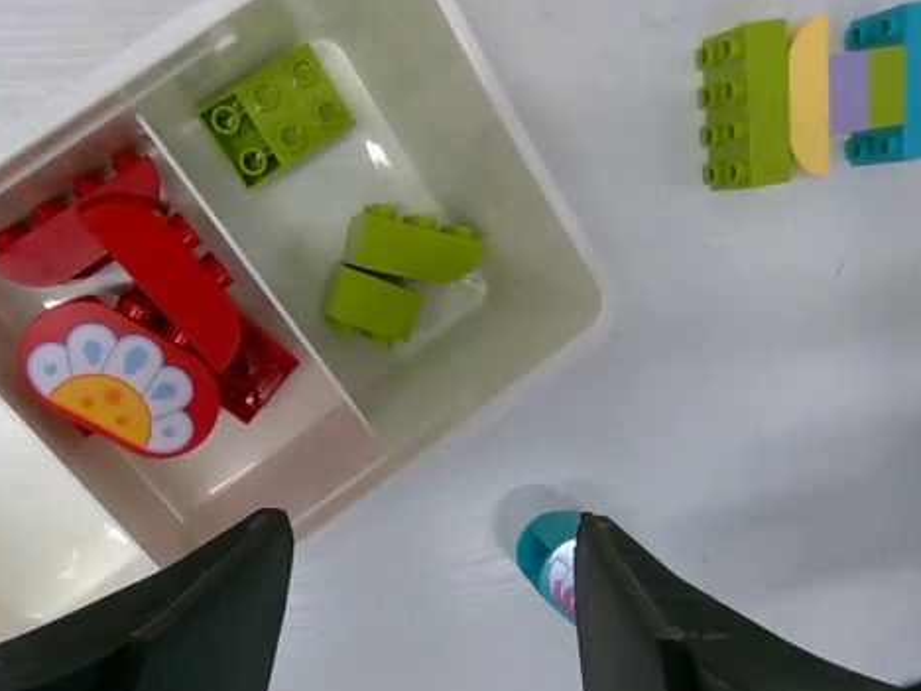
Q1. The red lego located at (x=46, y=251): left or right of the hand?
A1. left

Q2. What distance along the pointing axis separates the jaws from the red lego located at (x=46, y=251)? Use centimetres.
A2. ~12.6 centimetres

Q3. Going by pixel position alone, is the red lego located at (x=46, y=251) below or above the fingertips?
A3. above

